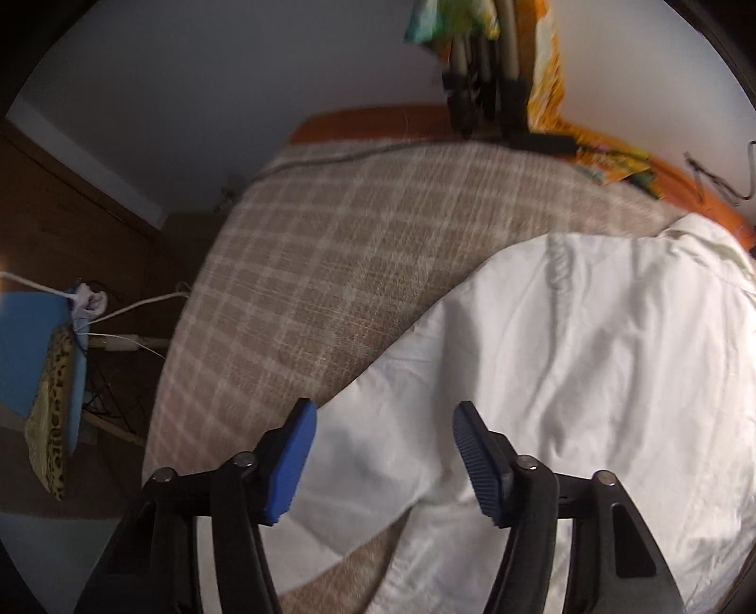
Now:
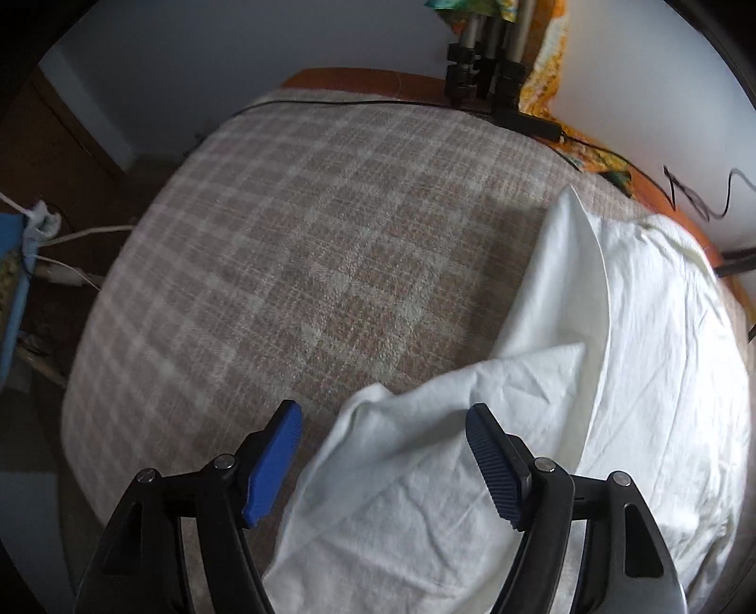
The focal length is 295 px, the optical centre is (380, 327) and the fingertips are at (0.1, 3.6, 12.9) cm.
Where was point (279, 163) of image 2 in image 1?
[308, 236]
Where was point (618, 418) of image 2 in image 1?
[655, 448]
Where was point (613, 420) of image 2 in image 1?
[649, 452]
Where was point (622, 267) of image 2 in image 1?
[655, 295]
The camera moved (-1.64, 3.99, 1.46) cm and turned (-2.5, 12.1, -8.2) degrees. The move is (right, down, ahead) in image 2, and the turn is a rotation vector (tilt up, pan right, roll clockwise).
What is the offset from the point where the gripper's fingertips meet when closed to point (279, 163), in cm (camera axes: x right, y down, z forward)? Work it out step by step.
Match in image 1: (308, 236)
Lens distortion: too large to triangulate
Depth by eye ≈ 23.0 cm
Right of the camera ≈ -9.3 cm
Down from the camera ≈ -15.2 cm
From the fingertips = (right, down, depth) − fingertips = (-9.3, -15.2, 23.0) − (0.1, 3.6, 12.9) = (-9.4, -18.8, 10.1) cm
Between the fingers? no
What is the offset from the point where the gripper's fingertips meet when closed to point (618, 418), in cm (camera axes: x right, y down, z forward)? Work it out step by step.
Match in image 1: (655, 448)
Lens distortion: too large to triangulate
Depth by eye ≈ 13.8 cm
Right of the camera ≈ 15.6 cm
Down from the camera ≈ 6.0 cm
From the fingertips = (right, down, depth) − fingertips = (15.6, 6.0, 13.8) − (0.1, 3.6, 12.9) = (15.5, 2.4, 0.9) cm
Between the fingers? no
